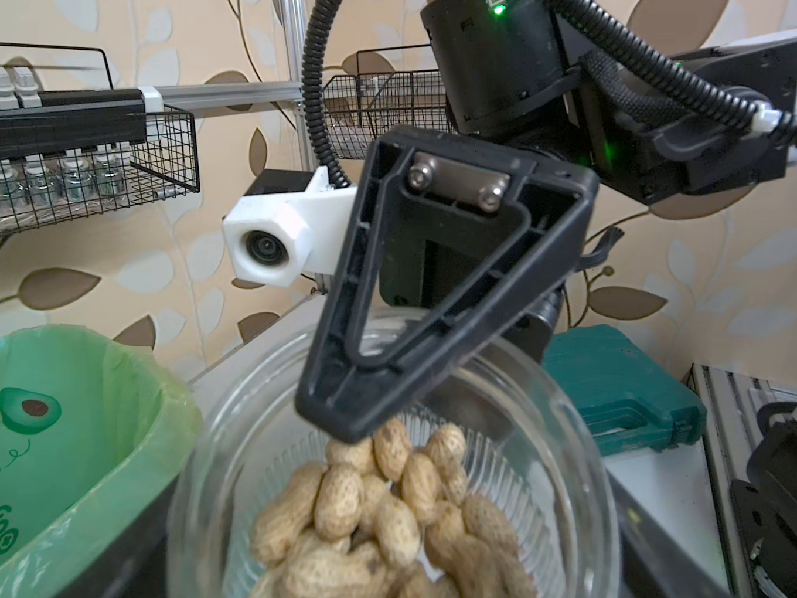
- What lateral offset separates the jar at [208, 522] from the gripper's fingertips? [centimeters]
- 4 centimetres to the left, more or less.
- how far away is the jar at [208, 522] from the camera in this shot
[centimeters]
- The jar at [208, 522] sits about 8 centimetres away.
